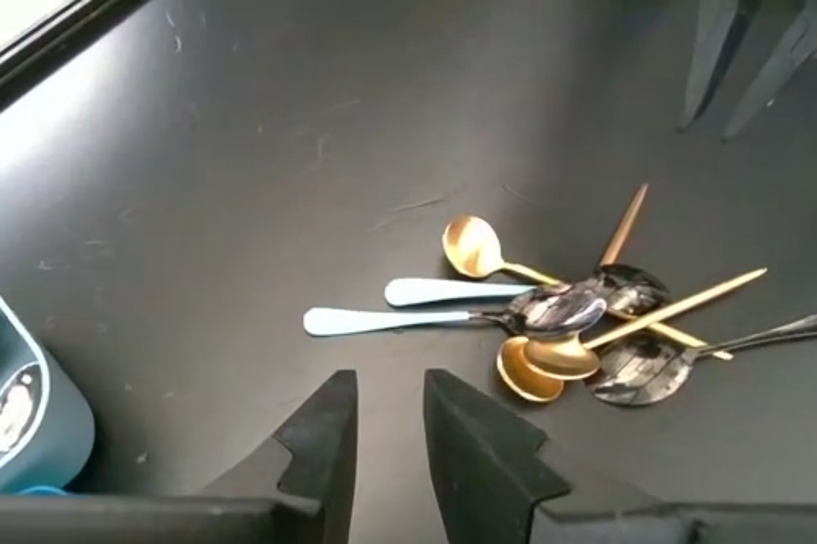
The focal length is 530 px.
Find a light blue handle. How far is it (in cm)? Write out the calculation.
Position in the image: (408, 292)
Opposite edges: (385, 292), (524, 292)
Size in the image = 524 − 385 = 139 px
True size ≈ 8.3 cm
Distance = focal length × true size ÷ size in the image = 530 × 8.3 ÷ 139 = 31.6 cm
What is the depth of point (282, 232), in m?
0.352
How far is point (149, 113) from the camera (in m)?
0.409
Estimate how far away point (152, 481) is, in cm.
28.1
